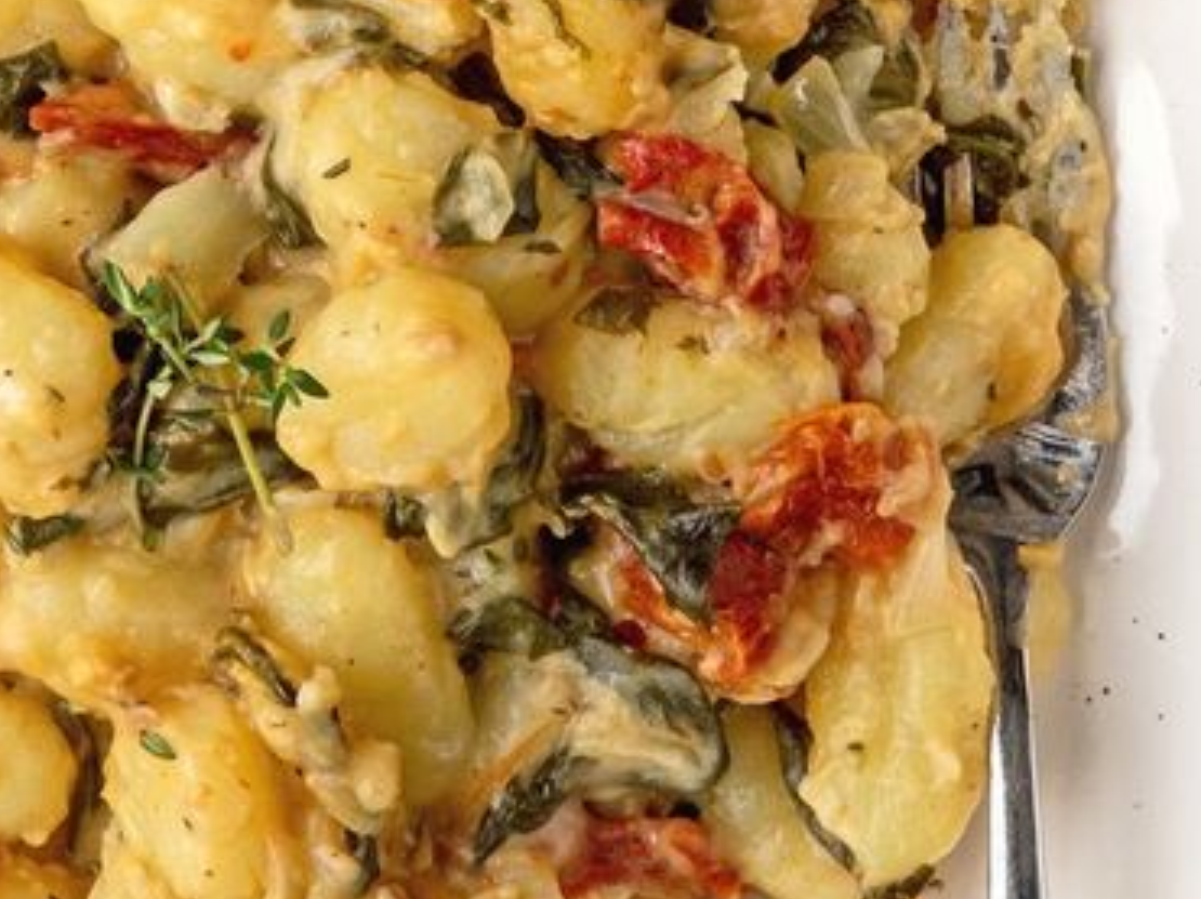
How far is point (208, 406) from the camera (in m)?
0.578
